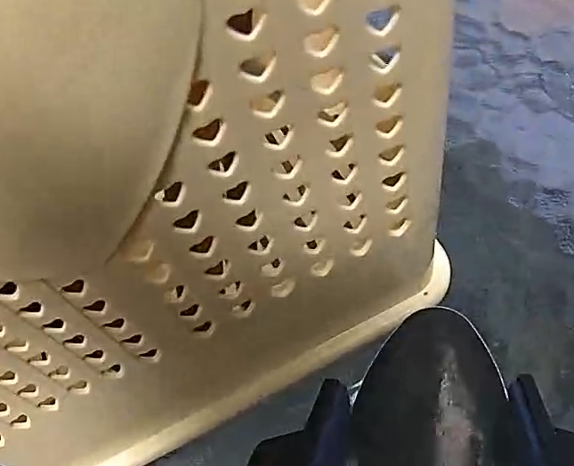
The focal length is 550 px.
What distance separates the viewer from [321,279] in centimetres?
10.4

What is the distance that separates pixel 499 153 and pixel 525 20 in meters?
0.084

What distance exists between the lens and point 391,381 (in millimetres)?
115

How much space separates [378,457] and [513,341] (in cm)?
4.8

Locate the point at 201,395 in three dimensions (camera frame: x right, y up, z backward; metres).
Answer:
(-0.021, -0.037, -0.121)

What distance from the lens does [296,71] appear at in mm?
65

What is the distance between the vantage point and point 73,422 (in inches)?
4.14

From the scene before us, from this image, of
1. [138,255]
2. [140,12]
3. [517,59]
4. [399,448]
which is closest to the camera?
[140,12]

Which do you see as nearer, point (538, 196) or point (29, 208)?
point (29, 208)

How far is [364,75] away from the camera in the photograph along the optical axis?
0.070 metres

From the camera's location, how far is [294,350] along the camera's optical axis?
12.5 centimetres

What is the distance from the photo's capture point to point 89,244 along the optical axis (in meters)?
0.069

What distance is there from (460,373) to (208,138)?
0.075 meters

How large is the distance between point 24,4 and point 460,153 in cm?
15.0

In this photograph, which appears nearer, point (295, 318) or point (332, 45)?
point (332, 45)

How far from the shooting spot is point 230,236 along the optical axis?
0.270 ft

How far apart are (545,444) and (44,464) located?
0.362 feet

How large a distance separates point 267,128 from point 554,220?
0.368ft

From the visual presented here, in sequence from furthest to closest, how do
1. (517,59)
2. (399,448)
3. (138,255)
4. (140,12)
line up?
(517,59) > (399,448) > (138,255) > (140,12)

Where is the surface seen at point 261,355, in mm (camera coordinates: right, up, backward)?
(-6, -27, -119)

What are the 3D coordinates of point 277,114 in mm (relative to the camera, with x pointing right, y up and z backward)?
(-2, 15, -68)

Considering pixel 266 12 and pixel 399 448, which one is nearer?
pixel 266 12

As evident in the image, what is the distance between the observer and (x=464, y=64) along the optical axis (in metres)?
0.195
